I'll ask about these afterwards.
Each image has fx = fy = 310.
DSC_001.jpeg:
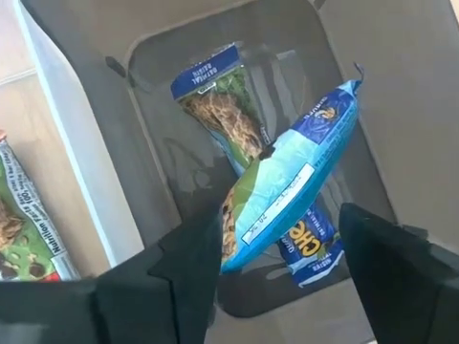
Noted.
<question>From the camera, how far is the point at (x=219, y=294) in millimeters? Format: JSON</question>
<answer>{"result_mm": 181}</answer>
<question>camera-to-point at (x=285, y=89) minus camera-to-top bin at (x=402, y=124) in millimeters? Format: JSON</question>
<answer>{"result_mm": 25}</answer>
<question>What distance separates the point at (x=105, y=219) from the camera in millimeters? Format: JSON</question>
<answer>{"result_mm": 106}</answer>
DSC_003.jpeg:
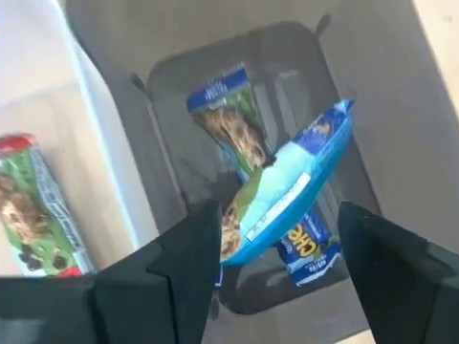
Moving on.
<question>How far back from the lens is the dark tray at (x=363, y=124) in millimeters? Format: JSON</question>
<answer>{"result_mm": 191}</answer>
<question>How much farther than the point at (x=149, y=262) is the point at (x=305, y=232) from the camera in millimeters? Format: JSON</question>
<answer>{"result_mm": 108}</answer>
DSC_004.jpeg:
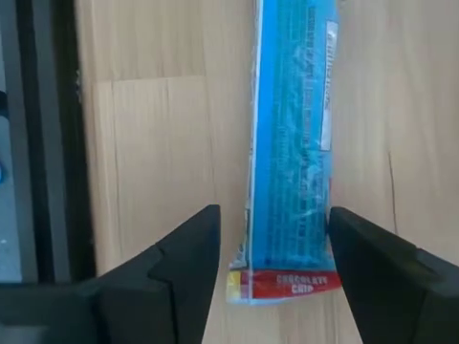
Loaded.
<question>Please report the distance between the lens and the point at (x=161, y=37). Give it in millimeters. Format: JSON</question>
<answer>{"result_mm": 121}</answer>
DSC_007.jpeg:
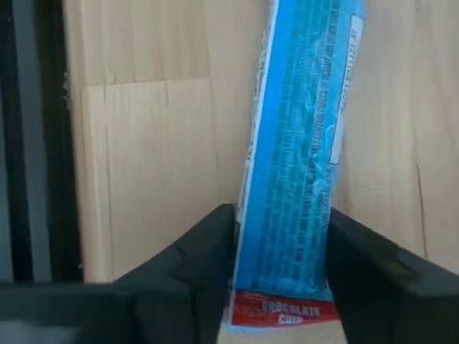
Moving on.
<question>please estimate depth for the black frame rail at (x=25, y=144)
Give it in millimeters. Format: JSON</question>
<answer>{"result_mm": 97}</answer>
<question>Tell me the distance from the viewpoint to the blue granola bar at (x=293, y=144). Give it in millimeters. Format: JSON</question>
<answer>{"result_mm": 88}</answer>
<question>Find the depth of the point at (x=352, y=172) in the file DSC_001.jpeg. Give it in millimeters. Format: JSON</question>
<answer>{"result_mm": 181}</answer>
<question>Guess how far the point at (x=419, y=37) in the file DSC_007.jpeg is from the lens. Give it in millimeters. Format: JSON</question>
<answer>{"result_mm": 100}</answer>
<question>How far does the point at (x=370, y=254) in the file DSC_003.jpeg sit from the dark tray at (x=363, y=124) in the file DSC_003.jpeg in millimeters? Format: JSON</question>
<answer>{"result_mm": 129}</answer>
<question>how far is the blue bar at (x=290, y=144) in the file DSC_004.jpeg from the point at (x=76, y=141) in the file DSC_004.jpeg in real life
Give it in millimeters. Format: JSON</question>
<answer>{"result_mm": 80}</answer>
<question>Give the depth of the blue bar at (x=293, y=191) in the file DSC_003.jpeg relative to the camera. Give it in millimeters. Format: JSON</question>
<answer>{"result_mm": 158}</answer>
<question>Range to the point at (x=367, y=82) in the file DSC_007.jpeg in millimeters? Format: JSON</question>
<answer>{"result_mm": 100}</answer>
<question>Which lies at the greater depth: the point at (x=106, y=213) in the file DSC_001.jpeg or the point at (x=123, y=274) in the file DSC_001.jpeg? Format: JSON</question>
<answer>{"result": "point at (x=106, y=213) in the file DSC_001.jpeg"}</answer>
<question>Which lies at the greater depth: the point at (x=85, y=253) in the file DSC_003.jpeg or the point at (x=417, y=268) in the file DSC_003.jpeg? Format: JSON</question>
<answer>{"result": "point at (x=85, y=253) in the file DSC_003.jpeg"}</answer>
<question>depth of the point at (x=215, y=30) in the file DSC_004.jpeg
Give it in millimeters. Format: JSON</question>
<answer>{"result_mm": 121}</answer>
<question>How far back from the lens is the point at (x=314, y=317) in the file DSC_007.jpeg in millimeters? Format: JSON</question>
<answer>{"result_mm": 88}</answer>
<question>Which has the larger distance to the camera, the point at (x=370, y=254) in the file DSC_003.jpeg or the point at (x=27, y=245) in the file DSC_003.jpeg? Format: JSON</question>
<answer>{"result": "point at (x=27, y=245) in the file DSC_003.jpeg"}</answer>
